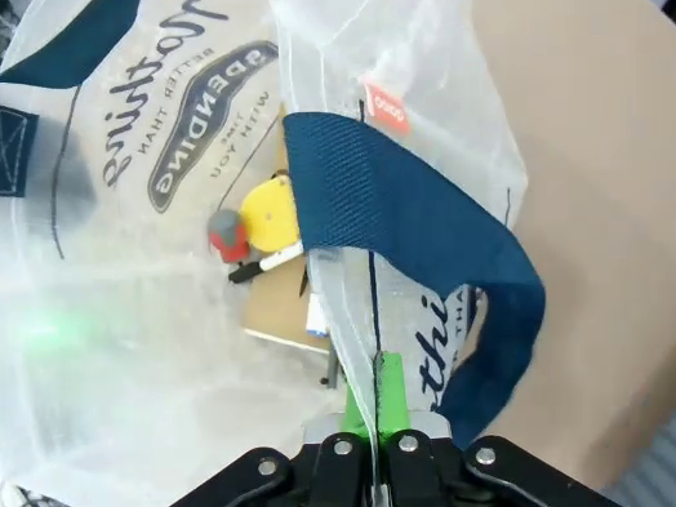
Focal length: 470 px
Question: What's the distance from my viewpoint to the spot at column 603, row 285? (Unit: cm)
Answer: 31.2 cm

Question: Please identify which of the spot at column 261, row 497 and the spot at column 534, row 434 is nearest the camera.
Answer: The spot at column 261, row 497

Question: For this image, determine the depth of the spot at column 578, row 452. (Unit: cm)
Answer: 30.6 cm

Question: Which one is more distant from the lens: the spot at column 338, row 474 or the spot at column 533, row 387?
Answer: The spot at column 533, row 387

